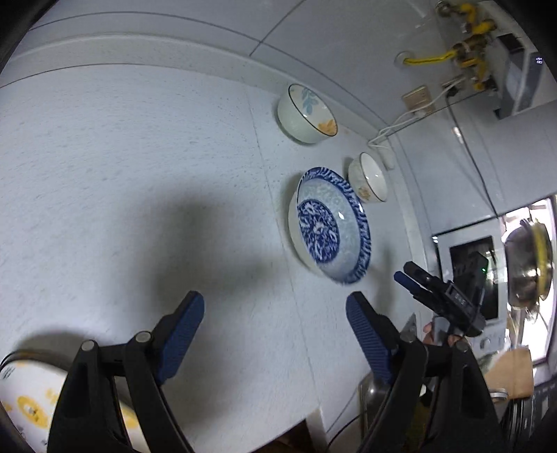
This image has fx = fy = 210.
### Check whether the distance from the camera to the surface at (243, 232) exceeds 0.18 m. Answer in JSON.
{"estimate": true}

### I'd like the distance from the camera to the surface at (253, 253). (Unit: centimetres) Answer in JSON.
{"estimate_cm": 25.1}

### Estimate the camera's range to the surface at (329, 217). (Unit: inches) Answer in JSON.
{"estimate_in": 13.8}

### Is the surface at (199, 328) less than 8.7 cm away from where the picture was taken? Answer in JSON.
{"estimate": false}

